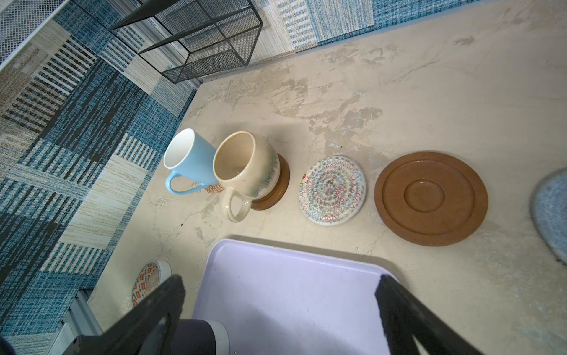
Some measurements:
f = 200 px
To measure how far the speckled white mug is from the gripper, holding the tape's zero end at the speckled white mug, which way would the tape run as seen from the camera, left or right? Answer: Right
If the gripper swept sideways toward the speckled white mug, which of its sides, left or right, would the gripper reach last, as seen from the camera? Answer: Left
If the brown wooden coaster at (430, 191) slid sideways at a constant speed, which way, right or left, would get it out of the photo sooner? Answer: Right
